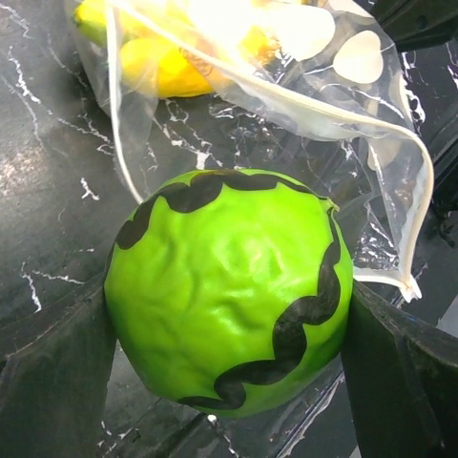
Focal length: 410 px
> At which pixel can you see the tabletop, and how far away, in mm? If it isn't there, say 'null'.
column 0, row 191, 226 millimeters
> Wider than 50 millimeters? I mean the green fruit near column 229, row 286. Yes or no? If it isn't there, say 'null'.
Yes
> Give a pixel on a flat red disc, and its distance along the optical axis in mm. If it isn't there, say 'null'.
null
